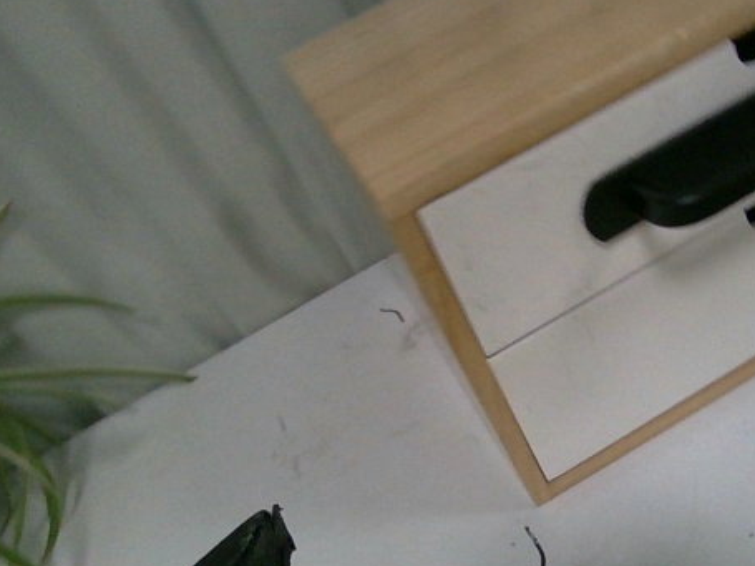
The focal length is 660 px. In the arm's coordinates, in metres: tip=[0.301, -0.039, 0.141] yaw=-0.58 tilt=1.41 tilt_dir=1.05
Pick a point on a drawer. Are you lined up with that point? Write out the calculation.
Drawer: pixel (508, 249)
Where the gripper would land, going straight down: below the picture
Offset right in the picture ≈ -0.011 m
Offset up in the picture ≈ 0.163 m
Picture right, in the arm's axes = (cos(yaw), sin(yaw)) = (cos(-0.58), sin(-0.58)) = (0.836, -0.548)
Picture up, in the arm's axes = (-sin(yaw), cos(yaw)) = (0.548, 0.836)
Move = offset right · picture right + offset up · picture up = -0.011 · (0.836, -0.548) + 0.163 · (0.548, 0.836) = (0.080, 0.142) m
Goal = tip + move = (0.301, -0.039) + (0.080, 0.142) = (0.381, 0.103) m
Length of the move = √(0.080² + 0.142²) = 0.163 m
Lined up (within 0.02 m)? 0.163 ≥ 0.02, so no
